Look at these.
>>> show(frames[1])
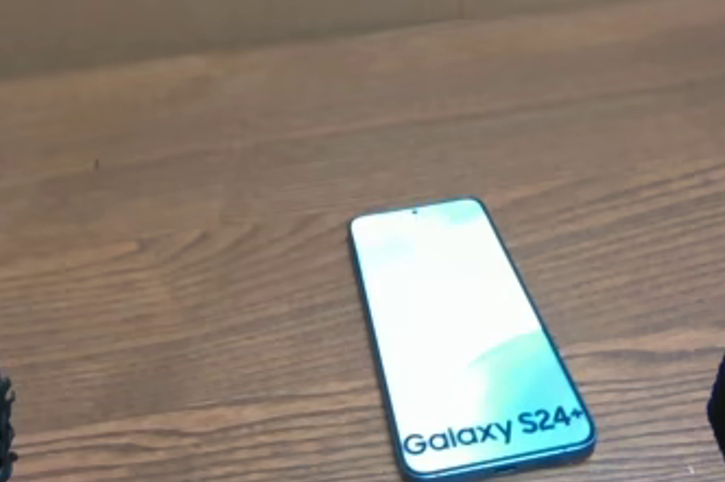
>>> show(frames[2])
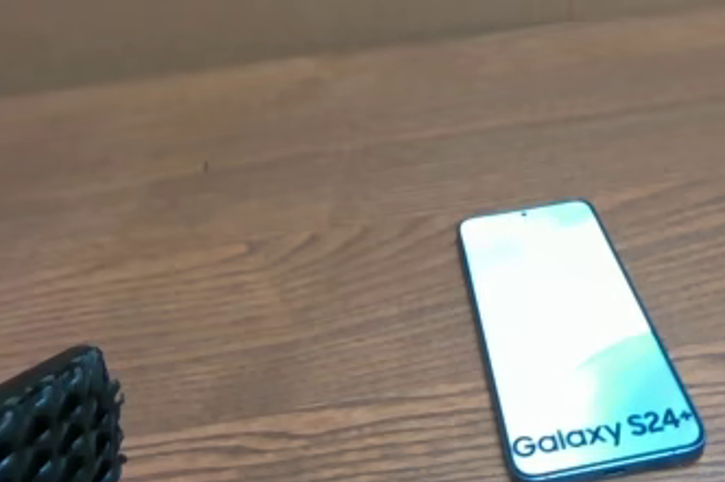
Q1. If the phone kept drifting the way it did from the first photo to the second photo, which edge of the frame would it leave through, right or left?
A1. right

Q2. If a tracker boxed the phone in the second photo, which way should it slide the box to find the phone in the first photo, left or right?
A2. left

